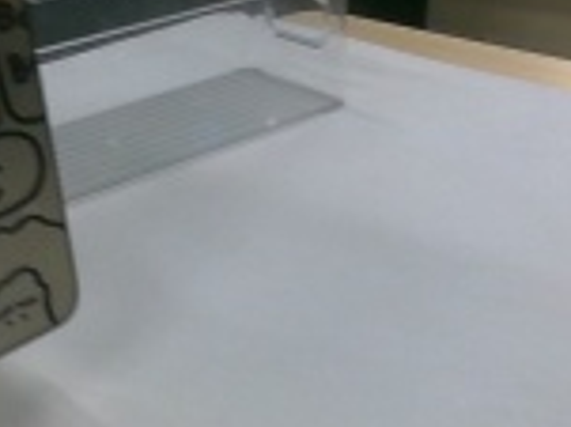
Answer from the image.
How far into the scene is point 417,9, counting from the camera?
I'd estimate 152.3 cm.
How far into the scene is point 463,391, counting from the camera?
I'd estimate 25.0 cm.
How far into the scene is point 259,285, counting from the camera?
I'd estimate 30.8 cm.
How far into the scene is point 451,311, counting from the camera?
I'd estimate 28.7 cm.
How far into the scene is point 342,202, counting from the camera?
I'd estimate 36.4 cm.
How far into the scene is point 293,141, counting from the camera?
I'd estimate 42.7 cm.
